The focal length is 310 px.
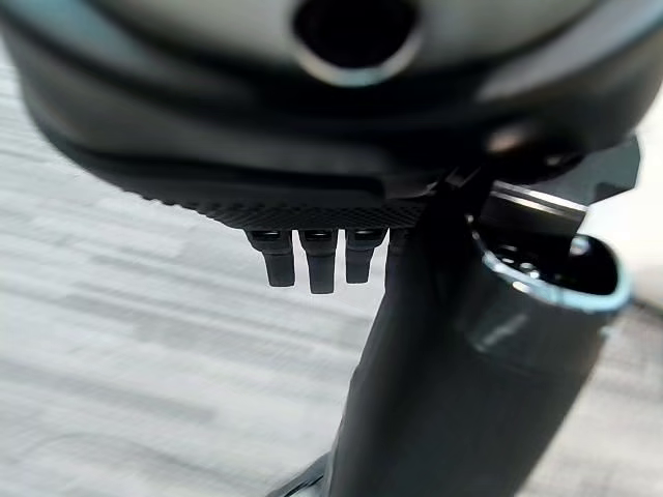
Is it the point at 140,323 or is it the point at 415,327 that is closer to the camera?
the point at 415,327

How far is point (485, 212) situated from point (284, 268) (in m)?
0.116

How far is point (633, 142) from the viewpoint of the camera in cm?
6.9

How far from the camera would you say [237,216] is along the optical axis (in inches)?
3.16

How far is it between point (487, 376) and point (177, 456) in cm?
62.3

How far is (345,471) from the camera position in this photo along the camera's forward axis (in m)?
0.104

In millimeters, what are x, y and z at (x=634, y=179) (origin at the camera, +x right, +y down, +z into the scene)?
(62, -17, 68)

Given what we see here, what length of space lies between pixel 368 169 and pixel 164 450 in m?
0.639

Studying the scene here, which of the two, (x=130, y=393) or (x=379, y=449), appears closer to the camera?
(x=379, y=449)

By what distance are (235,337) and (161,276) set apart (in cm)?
18.9

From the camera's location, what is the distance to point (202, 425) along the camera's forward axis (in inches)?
20.96

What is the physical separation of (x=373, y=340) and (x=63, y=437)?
2.199ft

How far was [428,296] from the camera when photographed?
0.068 m

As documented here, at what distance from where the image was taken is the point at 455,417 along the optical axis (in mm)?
68

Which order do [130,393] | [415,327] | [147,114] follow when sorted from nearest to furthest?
[147,114]
[415,327]
[130,393]

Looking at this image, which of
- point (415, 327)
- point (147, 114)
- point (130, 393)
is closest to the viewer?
point (147, 114)

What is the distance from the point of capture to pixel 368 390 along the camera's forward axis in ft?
0.291

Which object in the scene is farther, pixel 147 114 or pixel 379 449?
pixel 379 449

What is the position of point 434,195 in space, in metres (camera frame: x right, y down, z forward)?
(0.020, -0.015, 0.071)

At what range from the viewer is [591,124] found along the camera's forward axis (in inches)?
2.24

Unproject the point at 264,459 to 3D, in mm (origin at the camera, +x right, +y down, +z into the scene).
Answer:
(-137, 334, 528)

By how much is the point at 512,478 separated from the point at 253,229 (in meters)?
0.091

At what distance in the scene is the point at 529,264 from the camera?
0.200ft
